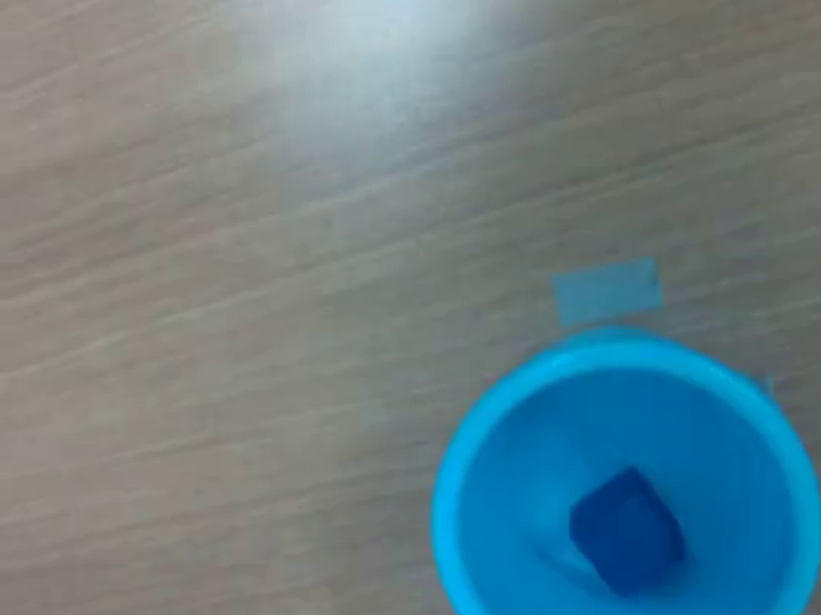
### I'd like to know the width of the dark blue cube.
3.0 centimetres

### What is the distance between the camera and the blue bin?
31.3 centimetres

